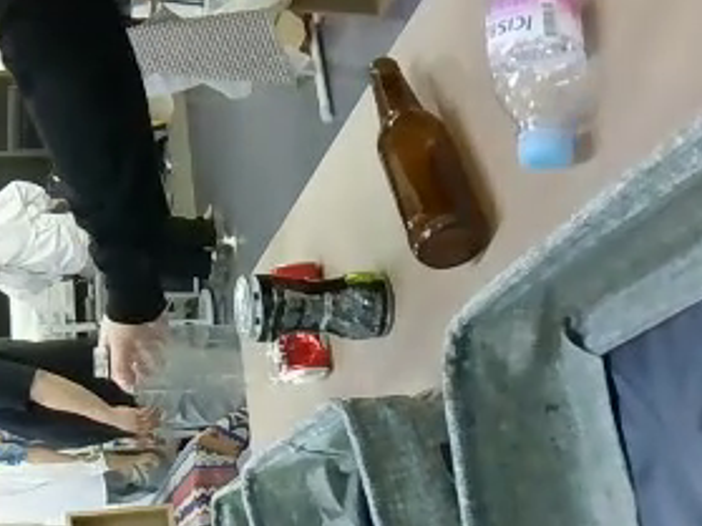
The surface at <617, 39> and the surface at <378, 33>: which one is nearer to the camera? Answer: The surface at <617, 39>.
If I'm looking through this camera, how far away is the surface at <663, 84>? A rough figure will do. Answer: About 45 cm.
Which is at a greater distance from the camera, the surface at <16, 152> or the surface at <680, 378>? Answer: The surface at <16, 152>.
Work out how far the surface at <657, 504> is from the camera's viewpoint. A rough figure will do. Answer: About 44 cm.
